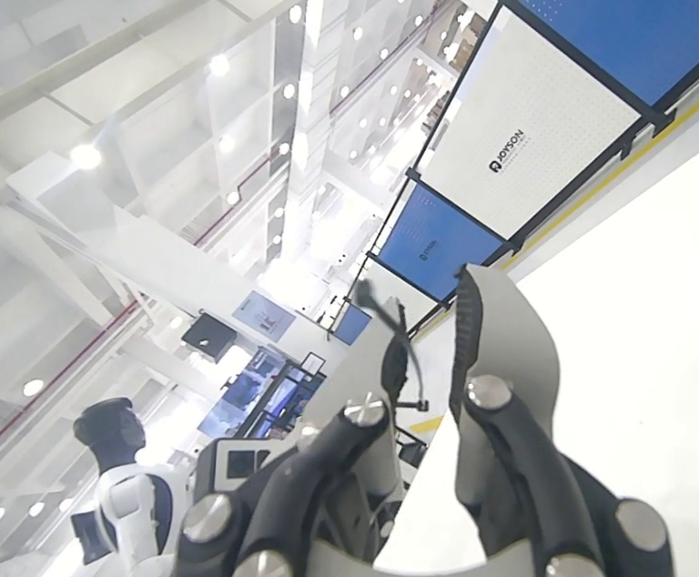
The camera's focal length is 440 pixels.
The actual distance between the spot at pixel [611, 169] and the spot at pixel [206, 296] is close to 15.7 feet.
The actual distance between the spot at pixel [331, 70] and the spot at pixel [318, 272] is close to 12.3 feet.
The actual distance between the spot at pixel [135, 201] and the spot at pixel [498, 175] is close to 19.1 feet.
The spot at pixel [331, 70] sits 26.0 feet from the camera.
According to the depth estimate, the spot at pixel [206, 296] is 18.4 feet from the camera.
